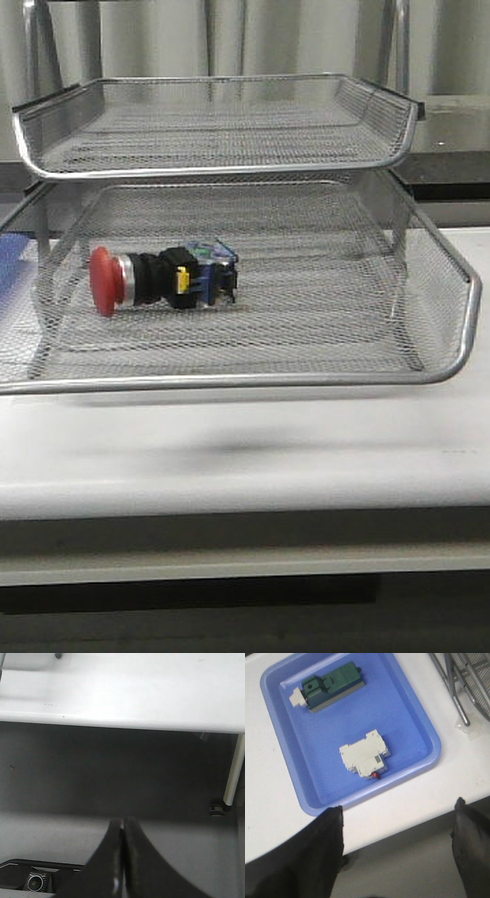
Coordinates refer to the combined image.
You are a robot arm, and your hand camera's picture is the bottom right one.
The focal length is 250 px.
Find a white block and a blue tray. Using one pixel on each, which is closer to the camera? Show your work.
White block: pixel (363, 753), depth ≈ 40.8 cm
Blue tray: pixel (402, 713), depth ≈ 45.2 cm
Compare the depths: 40.8 < 45.2
Answer: white block
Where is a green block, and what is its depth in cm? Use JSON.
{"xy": [332, 686], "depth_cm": 45.8}
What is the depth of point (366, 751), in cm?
40.8
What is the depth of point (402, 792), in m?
0.42
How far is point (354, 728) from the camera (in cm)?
46.2
